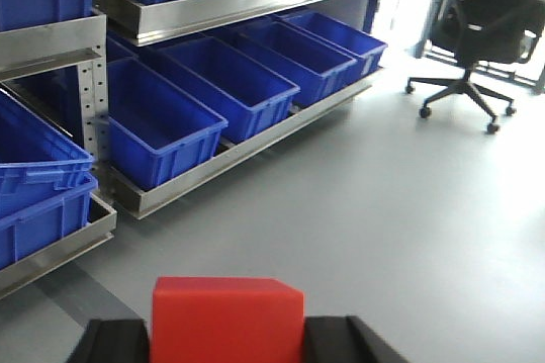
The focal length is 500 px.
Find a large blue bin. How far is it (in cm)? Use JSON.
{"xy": [296, 48], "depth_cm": 242.6}
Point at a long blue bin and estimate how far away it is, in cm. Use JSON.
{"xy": [164, 133], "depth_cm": 179.1}
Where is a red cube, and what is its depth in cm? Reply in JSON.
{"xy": [226, 334], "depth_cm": 10.4}
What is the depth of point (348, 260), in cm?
171.5
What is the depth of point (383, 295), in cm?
158.5
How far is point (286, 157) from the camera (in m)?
2.292
